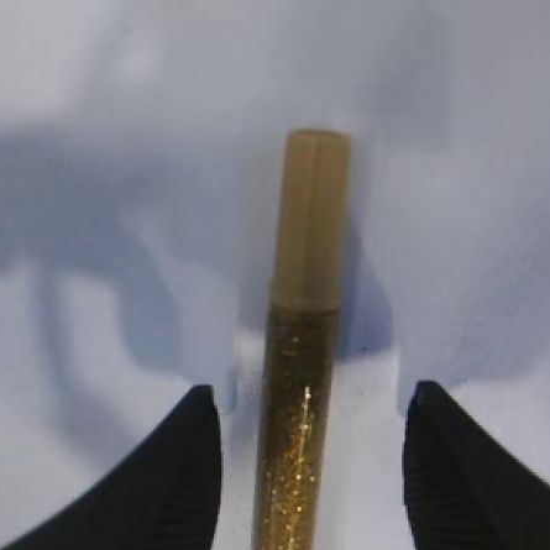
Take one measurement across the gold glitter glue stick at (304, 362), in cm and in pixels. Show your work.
Actual size ≈ 1.3 cm
Endpoints: (265, 359), (331, 365)
Apparent size = √((331 - 265)² + (365 - 359)²) = 66 px
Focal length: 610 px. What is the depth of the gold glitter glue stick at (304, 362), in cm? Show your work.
Depth = focal length × actual size / apparent size = 610 × 1.3 / 66 = 12.0 cm
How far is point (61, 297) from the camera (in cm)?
13.0
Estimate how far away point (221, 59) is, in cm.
11.3
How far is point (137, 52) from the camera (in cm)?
11.3
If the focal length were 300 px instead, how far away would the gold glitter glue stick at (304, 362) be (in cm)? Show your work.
Depth = focal length × actual size / apparent size = 300 × 1.3 / 66 = 5.9 cm
